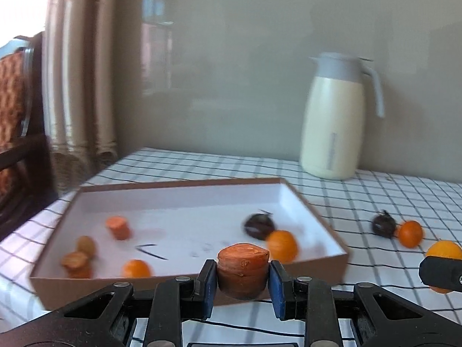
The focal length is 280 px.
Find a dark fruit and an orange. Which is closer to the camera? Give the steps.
Dark fruit: pixel (257, 226), depth: about 35.9 cm
Orange: pixel (282, 245), depth: about 30.4 cm
Comparison: 30.4 < 35.9
Answer: orange
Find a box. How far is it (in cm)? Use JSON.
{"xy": [333, 263], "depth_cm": 27.3}
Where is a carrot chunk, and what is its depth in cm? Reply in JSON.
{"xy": [242, 271], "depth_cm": 13.2}
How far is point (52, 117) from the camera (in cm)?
59.7
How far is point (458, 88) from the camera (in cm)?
53.9
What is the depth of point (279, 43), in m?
0.595
